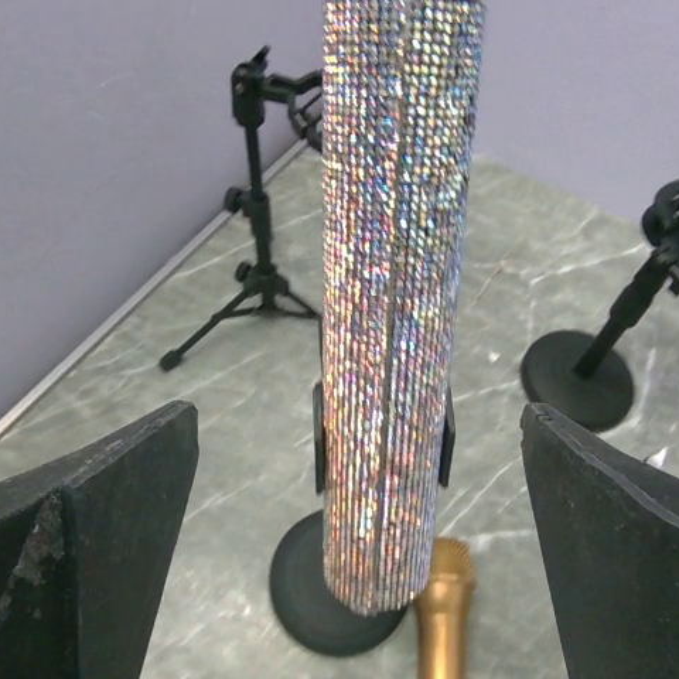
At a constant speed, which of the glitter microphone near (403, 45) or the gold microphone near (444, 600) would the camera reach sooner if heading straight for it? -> the glitter microphone
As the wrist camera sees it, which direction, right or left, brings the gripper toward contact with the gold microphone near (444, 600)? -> right
